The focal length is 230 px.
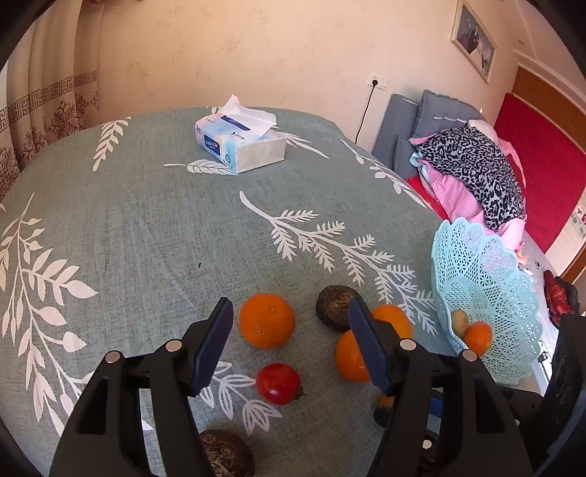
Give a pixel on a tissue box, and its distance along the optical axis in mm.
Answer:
(240, 143), 261 mm

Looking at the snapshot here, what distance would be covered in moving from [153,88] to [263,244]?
100.5cm

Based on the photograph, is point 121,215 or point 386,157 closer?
point 121,215

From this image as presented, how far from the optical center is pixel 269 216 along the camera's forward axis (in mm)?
245

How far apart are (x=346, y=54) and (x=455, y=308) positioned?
131.9 cm

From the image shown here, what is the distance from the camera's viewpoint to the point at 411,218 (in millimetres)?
302

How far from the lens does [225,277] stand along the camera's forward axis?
18.6 cm

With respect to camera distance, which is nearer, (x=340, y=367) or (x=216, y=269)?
(x=340, y=367)

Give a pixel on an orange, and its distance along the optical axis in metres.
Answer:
(267, 320), 0.139 metres

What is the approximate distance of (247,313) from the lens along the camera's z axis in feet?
0.465

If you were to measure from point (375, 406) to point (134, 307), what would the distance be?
0.671 feet

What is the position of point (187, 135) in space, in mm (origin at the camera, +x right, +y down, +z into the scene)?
(-180, -187, 334)

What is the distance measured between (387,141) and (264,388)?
1619mm

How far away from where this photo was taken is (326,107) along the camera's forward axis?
44.39 inches

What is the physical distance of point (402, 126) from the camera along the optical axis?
1269 mm

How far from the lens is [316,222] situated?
0.257 metres

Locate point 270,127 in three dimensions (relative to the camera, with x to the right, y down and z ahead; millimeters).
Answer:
(-28, -157, 279)

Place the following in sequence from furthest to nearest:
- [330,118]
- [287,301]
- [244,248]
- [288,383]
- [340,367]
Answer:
[330,118] → [244,248] → [287,301] → [340,367] → [288,383]

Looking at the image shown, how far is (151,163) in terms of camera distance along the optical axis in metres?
0.266
